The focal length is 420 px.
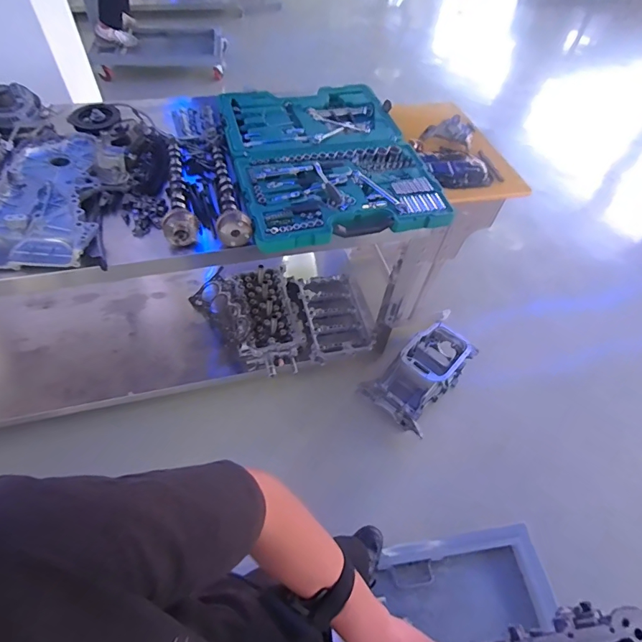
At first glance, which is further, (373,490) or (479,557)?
(373,490)

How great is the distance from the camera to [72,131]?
50.17 inches

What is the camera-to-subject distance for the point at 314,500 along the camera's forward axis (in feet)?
5.16

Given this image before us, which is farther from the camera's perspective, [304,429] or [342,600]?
[304,429]

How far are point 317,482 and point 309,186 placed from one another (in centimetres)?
107.3

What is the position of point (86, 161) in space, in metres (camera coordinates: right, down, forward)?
(-0.684, -0.466, 1.223)

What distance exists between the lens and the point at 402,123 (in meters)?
1.66

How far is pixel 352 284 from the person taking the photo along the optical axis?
1.83 m

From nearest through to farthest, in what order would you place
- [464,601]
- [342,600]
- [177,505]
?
[177,505], [342,600], [464,601]

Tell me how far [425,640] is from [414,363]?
115.3 cm

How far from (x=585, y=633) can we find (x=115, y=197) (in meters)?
1.32

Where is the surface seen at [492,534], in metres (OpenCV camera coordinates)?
(0.523, 0.653, 1.281)

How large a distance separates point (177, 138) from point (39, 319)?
0.88 meters

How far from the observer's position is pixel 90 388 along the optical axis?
5.078ft

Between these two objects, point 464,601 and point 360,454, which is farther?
point 360,454

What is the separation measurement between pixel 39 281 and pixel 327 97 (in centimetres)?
124.8

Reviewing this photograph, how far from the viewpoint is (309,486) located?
1.58 metres

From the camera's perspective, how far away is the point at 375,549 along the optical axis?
45.33 inches

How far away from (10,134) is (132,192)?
1.189 ft

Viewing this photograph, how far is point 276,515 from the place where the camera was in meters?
0.40

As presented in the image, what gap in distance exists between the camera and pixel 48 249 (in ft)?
3.30

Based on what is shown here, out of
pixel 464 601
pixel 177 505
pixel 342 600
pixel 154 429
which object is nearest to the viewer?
pixel 177 505

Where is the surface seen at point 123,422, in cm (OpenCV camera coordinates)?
(-70.5, 36.4, 150.1)
